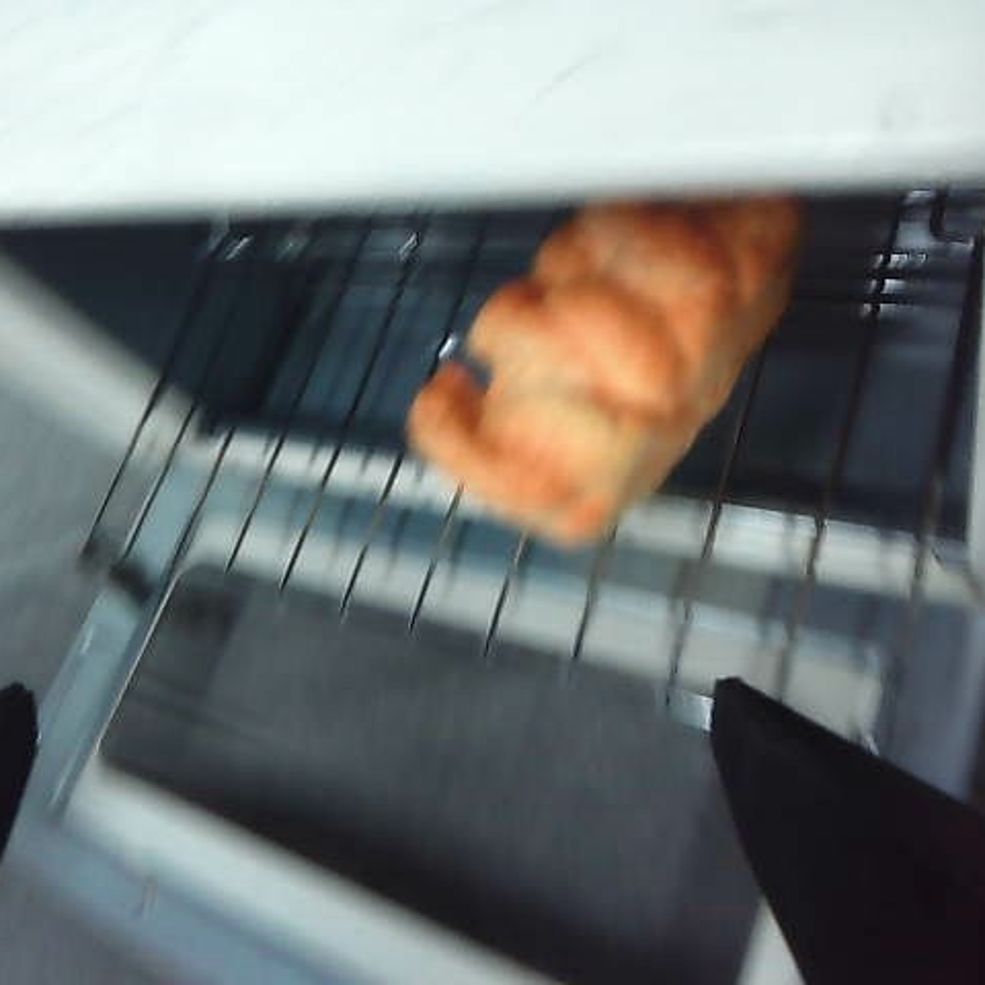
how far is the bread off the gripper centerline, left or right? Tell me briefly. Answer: From here, 0.051 meters right.
